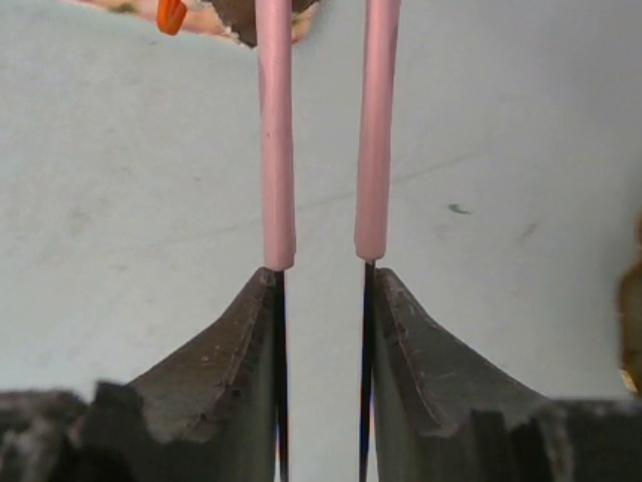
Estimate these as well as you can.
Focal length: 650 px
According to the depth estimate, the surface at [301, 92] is 40.7 cm from the camera.
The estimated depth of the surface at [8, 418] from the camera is 3.4 cm.
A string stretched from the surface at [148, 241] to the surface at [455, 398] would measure 33.4 cm.
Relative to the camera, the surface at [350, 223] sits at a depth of 39.7 cm.
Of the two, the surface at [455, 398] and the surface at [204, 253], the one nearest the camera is the surface at [455, 398].
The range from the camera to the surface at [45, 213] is 38.5 cm.
